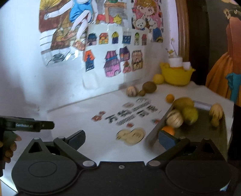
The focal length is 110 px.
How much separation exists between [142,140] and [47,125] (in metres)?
0.22

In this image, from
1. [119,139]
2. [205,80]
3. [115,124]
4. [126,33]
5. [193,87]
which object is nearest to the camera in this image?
[119,139]

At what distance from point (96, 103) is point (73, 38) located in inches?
10.42

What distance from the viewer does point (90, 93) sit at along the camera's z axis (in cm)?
46.3

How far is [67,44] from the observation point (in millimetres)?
328

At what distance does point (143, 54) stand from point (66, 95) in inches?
16.47

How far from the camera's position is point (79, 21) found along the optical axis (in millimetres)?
310

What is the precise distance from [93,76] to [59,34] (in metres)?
0.21

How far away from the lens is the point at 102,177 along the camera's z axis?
46 millimetres

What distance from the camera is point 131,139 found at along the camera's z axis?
0.27 metres

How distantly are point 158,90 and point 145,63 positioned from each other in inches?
6.43

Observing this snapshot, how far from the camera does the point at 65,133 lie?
0.933 feet

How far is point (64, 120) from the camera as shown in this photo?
33.6 cm

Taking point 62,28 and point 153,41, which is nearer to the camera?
point 62,28

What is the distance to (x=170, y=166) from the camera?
5.1 cm

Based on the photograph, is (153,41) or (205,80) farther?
(205,80)

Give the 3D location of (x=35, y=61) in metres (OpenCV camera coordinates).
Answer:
(-0.294, -0.144, 0.283)

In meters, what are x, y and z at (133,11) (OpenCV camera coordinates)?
(0.056, -0.447, 0.407)

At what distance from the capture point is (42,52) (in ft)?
0.93

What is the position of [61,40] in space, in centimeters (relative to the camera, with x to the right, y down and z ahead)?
(-21.1, -22.1, 30.8)

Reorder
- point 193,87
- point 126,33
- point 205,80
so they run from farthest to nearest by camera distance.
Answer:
point 205,80 > point 193,87 > point 126,33

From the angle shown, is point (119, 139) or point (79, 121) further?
point (79, 121)

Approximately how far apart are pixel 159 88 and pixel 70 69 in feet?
1.39
